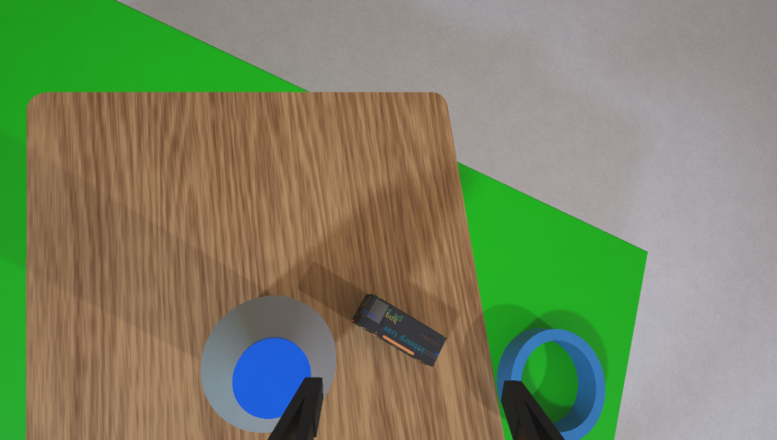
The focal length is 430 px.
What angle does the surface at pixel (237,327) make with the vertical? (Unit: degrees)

29 deg

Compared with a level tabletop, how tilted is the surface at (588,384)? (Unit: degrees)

90 deg

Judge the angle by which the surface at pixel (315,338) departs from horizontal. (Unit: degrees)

61 deg

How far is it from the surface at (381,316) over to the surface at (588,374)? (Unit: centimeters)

20.7 centimeters

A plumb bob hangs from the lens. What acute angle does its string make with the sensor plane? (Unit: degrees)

71 deg

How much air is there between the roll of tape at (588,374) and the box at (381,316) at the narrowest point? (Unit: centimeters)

6.7 centimeters

